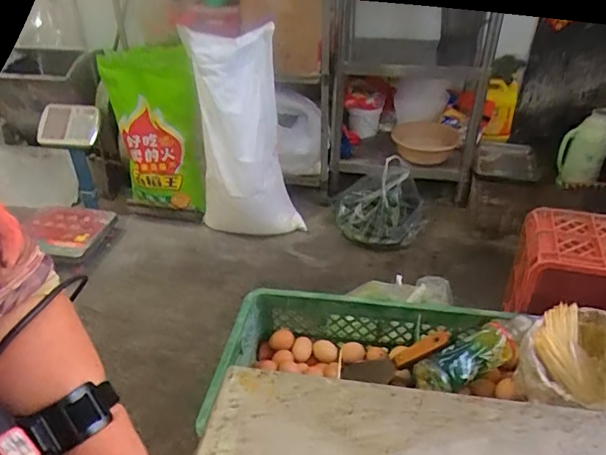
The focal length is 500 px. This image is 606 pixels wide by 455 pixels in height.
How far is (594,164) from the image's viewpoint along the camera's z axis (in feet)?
7.710

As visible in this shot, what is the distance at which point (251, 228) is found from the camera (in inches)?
77.13

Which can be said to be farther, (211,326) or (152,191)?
(152,191)

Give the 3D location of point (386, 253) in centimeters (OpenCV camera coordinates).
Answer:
(32.6, 10.2, 196.9)

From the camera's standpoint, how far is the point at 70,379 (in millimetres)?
383

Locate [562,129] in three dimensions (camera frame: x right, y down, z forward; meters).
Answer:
(1.332, -0.503, 2.587)

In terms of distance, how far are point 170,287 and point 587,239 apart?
4.416 feet

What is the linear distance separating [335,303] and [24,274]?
0.627 metres

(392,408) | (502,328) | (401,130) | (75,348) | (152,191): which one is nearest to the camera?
(75,348)

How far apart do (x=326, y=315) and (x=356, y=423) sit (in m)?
0.441

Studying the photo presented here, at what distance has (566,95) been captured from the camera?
2.431 metres

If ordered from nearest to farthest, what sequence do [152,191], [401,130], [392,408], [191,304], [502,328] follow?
[392,408]
[502,328]
[191,304]
[152,191]
[401,130]

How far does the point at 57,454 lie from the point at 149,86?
4.725ft

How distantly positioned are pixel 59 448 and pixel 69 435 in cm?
1.1

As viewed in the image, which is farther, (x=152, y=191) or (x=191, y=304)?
(x=152, y=191)

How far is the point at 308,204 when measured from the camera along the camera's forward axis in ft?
7.004

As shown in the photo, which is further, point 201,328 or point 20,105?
point 20,105

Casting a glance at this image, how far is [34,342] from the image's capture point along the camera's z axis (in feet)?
1.266

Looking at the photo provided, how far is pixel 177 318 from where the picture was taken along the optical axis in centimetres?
170.5

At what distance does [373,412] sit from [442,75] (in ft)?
5.164

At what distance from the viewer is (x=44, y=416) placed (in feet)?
1.212

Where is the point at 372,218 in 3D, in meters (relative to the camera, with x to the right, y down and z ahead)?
(0.264, -0.035, 1.914)

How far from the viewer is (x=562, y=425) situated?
0.518 metres
